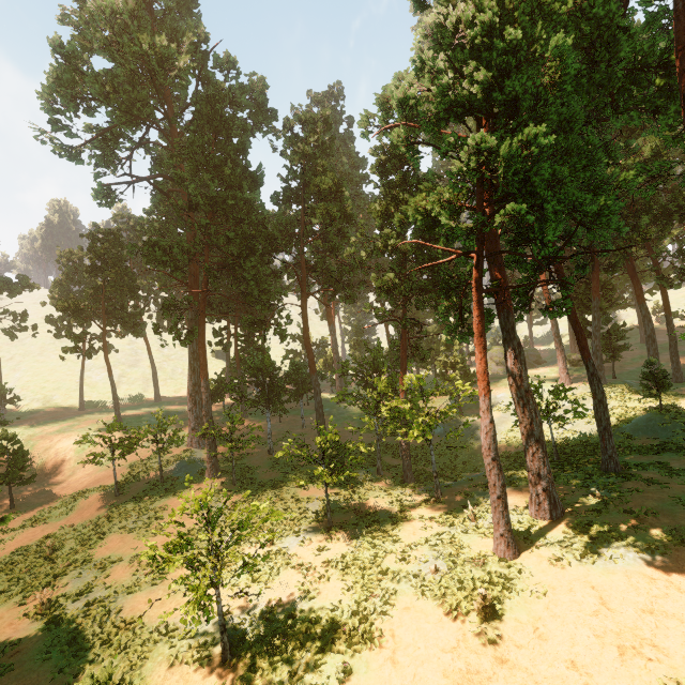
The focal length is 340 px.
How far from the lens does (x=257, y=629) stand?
1165 cm

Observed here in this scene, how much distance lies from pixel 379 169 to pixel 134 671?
26.9 metres

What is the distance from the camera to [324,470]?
54.8 ft

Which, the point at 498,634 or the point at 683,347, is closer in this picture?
the point at 498,634

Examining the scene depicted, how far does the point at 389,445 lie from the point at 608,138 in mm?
26512

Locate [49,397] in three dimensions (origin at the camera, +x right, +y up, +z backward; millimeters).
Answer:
(-47782, -8997, -55906)

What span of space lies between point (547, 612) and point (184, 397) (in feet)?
190

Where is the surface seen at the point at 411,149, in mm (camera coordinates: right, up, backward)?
(2568, 7187, -12742)

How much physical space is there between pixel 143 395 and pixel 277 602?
56.6 metres

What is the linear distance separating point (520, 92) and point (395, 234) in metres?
12.2

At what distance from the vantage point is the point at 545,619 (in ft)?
33.5

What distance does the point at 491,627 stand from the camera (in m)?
10.2

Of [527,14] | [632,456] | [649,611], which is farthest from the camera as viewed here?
[632,456]

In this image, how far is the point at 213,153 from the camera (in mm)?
26312

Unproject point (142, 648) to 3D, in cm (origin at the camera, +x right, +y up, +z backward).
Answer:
(-670, -1026, -1150)

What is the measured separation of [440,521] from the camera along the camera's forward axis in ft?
54.9

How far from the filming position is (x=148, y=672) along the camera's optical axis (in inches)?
420

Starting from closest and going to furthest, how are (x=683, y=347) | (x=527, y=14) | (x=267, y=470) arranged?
(x=527, y=14) → (x=267, y=470) → (x=683, y=347)

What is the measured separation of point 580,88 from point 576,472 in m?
17.7

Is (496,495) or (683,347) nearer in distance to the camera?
(496,495)

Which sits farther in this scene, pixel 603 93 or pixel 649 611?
pixel 603 93

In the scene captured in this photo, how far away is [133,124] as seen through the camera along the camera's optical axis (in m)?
27.8

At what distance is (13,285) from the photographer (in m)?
48.2
